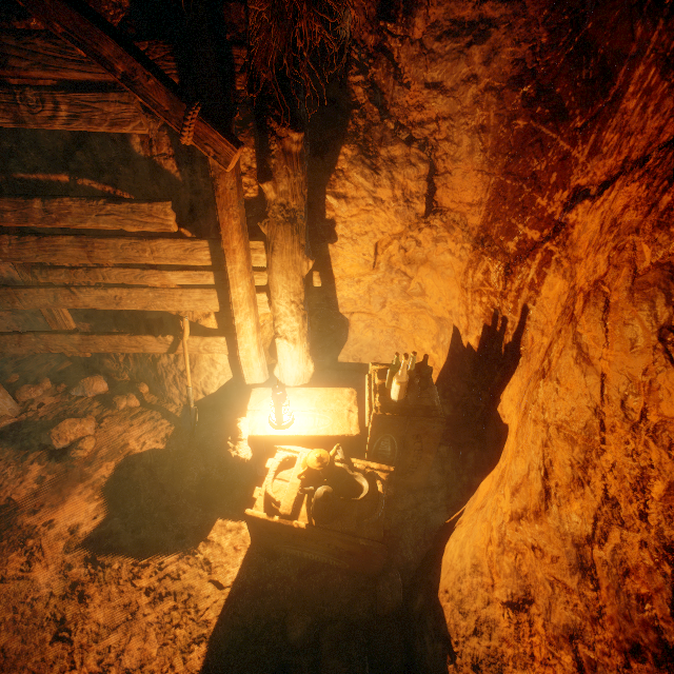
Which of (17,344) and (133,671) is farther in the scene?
(17,344)

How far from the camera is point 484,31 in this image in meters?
2.24

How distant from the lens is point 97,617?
7.97 ft

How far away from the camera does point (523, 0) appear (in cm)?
203

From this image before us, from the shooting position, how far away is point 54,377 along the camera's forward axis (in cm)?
436

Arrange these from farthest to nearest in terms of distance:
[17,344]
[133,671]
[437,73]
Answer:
[17,344] > [437,73] > [133,671]

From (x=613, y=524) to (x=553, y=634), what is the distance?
75 cm

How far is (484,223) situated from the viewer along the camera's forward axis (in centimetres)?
260

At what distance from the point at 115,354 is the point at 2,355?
70.6 inches

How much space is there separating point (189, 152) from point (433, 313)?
277 centimetres

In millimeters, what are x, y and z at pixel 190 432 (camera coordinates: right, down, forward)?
(-1599, 1037, 3668)

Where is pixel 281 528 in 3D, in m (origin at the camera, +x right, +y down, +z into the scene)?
(-0.41, 1.42, 2.50)

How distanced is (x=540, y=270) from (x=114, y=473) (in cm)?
397

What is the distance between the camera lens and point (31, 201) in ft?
8.66

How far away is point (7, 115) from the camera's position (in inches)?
90.8

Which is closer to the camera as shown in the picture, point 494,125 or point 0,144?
point 494,125

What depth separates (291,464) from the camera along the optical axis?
2871 mm

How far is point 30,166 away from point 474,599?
4.70 m

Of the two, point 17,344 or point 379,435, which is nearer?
point 379,435

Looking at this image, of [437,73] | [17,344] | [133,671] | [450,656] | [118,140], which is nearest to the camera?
[450,656]

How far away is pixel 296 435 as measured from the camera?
3012 millimetres

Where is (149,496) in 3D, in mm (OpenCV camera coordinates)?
(-1684, 1430, 3020)

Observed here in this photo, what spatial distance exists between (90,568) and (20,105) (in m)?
3.36
